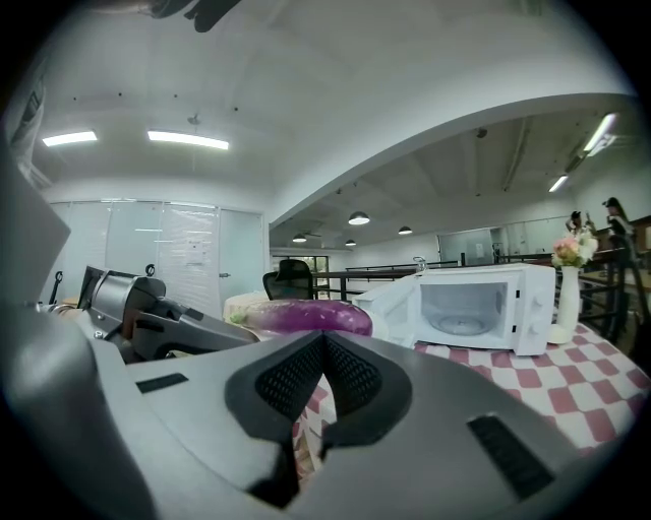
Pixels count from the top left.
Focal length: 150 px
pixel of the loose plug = not visible
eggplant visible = yes
